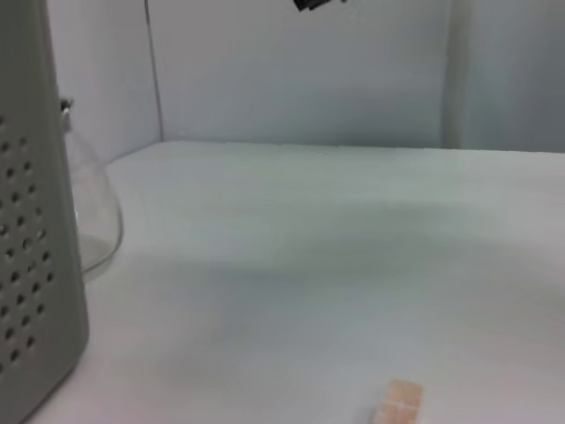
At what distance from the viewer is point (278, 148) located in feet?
2.327

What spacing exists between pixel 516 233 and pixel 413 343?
0.178m

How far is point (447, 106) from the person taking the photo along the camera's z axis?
68.4 cm

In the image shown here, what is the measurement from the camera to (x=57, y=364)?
0.823 ft

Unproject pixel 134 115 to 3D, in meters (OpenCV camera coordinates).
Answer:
(-0.192, -0.135, 0.727)

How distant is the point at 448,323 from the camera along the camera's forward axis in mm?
300

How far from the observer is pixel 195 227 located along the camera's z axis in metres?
0.455

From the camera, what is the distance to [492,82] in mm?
664

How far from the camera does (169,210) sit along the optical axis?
0.497 metres

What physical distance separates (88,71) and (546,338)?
1.820 ft

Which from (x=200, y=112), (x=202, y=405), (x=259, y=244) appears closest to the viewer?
(x=202, y=405)

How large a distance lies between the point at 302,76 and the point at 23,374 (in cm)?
56.6

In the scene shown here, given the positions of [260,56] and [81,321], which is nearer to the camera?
[81,321]

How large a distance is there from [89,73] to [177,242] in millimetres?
315

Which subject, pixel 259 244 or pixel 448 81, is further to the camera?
pixel 448 81

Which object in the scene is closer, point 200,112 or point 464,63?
point 464,63

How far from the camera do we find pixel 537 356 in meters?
0.269

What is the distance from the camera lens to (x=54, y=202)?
0.787 ft

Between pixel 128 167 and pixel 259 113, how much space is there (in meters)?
0.199

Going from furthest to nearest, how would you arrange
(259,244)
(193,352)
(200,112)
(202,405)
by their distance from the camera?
(200,112)
(259,244)
(193,352)
(202,405)

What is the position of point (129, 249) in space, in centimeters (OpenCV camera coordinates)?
(-11.4, 2.6, 41.7)

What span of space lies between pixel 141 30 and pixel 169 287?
0.489 meters

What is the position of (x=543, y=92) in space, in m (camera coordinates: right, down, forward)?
(0.323, -0.150, 0.659)
